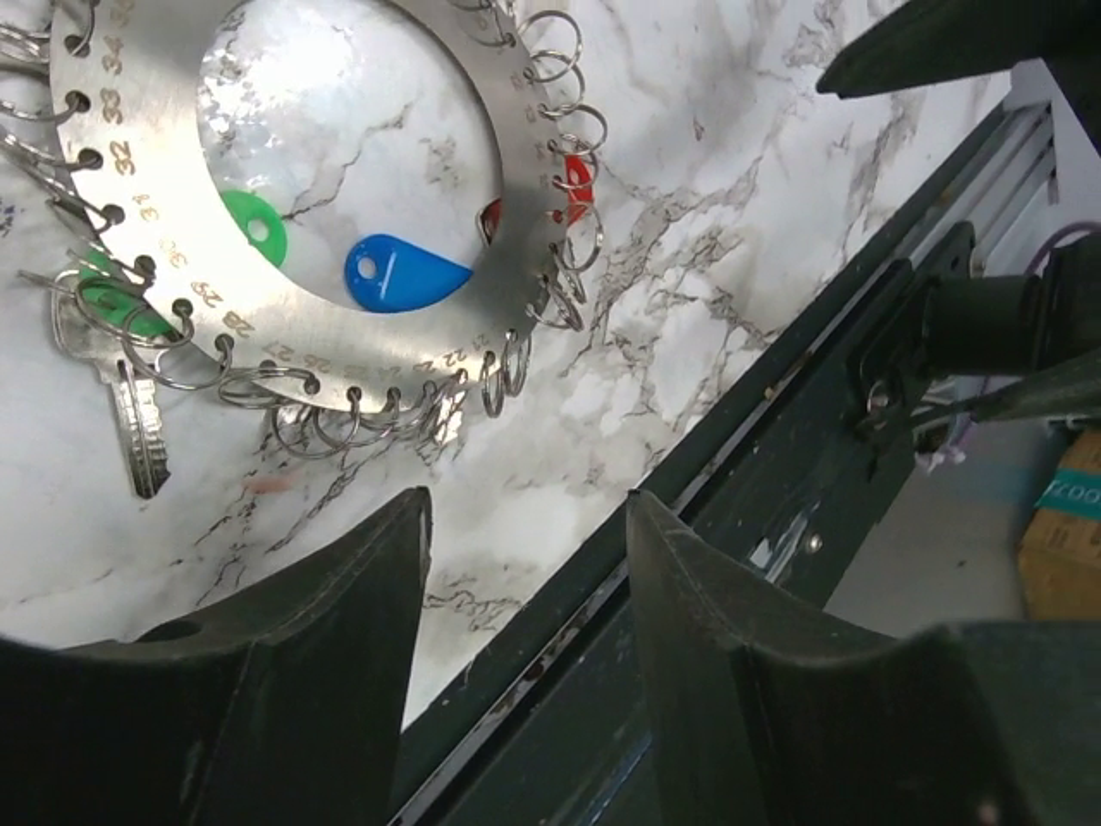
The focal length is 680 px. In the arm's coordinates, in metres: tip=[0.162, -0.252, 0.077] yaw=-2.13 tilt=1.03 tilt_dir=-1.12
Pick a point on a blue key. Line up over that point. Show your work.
Blue key: pixel (391, 276)
Spot straight below the gripper: (384, 475)
Error right in the picture ≈ 0.002 m
Error up in the picture ≈ 0.058 m
Picture right, in the arm's axes = (cos(yaw), sin(yaw)) = (cos(-2.13), sin(-2.13)) = (-0.531, -0.848)
Picture up, in the arm's axes = (-sin(yaw), cos(yaw)) = (0.848, -0.531)
Move = error right × picture right + error up × picture up = 0.002 × (-0.531, -0.848) + 0.058 × (0.848, -0.531) = (0.048, -0.032) m
Target = tip + move = (0.162, -0.252) + (0.048, -0.032) = (0.210, -0.284) m
Distance to move = √(0.048² + (-0.032)²) = 0.058 m
Lined up before moving (within 0.02 m)? 0.058 ≥ 0.02, so no
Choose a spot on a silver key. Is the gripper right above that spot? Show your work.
Silver key: pixel (81, 339)
Spot straight below the gripper: (384, 475)
Error right in the picture ≈ -0.073 m
Error up in the picture ≈ 0.037 m
Picture right, in the arm's axes = (cos(yaw), sin(yaw)) = (cos(-2.13), sin(-2.13)) = (-0.531, -0.848)
Picture up, in the arm's axes = (-sin(yaw), cos(yaw)) = (0.848, -0.531)
Move = error right × picture right + error up × picture up = -0.073 × (-0.531, -0.848) + 0.037 × (0.848, -0.531) = (0.070, 0.042) m
Target = tip + move = (0.162, -0.252) + (0.070, 0.042) = (0.232, -0.210) m
Distance to move = √(0.070² + 0.042²) = 0.082 m
Lined up (within 0.02 m)? 0.082 ≥ 0.02, so no
